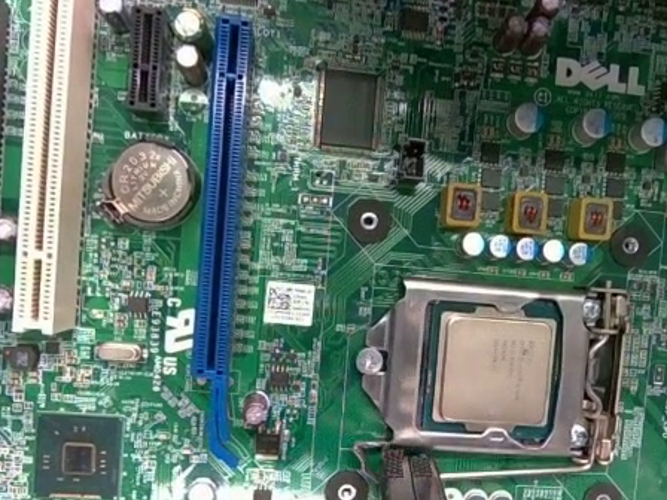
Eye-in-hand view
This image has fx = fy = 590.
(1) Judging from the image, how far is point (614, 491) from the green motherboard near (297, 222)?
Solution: 12.0 centimeters
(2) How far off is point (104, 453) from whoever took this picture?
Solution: 15.8 centimeters
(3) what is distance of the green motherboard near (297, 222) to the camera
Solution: 16.1 centimeters
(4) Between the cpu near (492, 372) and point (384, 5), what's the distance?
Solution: 10.4 centimeters
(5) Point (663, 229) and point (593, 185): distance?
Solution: 2.5 centimeters
